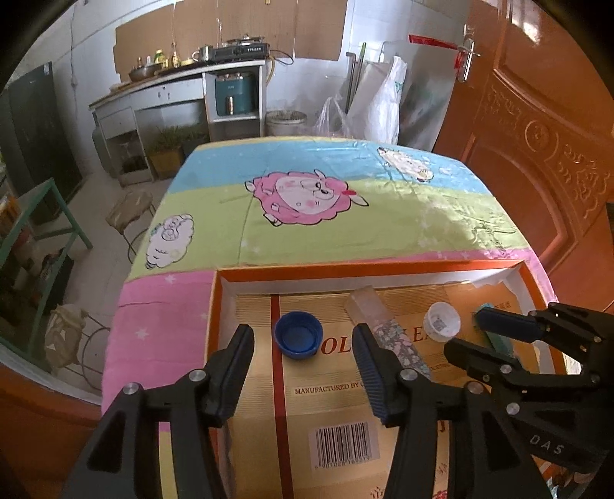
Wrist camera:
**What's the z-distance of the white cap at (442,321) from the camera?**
153 millimetres

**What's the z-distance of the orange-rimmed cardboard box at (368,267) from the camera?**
157 millimetres

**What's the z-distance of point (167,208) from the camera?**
234 millimetres

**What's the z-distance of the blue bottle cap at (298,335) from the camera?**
149 millimetres

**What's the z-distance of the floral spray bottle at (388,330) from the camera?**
137 millimetres

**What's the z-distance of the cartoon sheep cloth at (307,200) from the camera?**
247 millimetres

